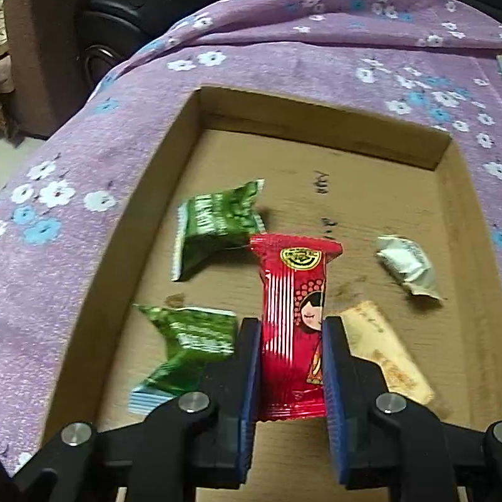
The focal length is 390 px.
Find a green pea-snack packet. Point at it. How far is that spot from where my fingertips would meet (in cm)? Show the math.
Where the fingertips would meet: pixel (288, 334), depth: about 13.1 cm
Green pea-snack packet: pixel (221, 220), depth: about 19.7 cm
Forward = object depth - fingertip depth = 19.7 - 13.1 = 6.6 cm
Right of the fingertips: about -3.5 cm
Down from the fingertips: about -4.2 cm
Total distance = sqrt(forward^2 + right^2 + down^2) = sqrt(6.6^2 + (-3.5)^2 + (-4.2)^2) = 8.6 cm
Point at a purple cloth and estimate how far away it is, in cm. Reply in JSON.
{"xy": [373, 45], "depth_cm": 43.2}
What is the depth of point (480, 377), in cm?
18.3
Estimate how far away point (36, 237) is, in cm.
20.3
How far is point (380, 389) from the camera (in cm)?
8.5
